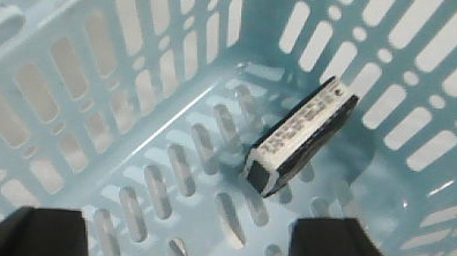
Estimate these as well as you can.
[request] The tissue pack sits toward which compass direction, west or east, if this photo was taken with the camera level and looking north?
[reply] East
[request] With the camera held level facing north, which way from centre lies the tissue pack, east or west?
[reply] East
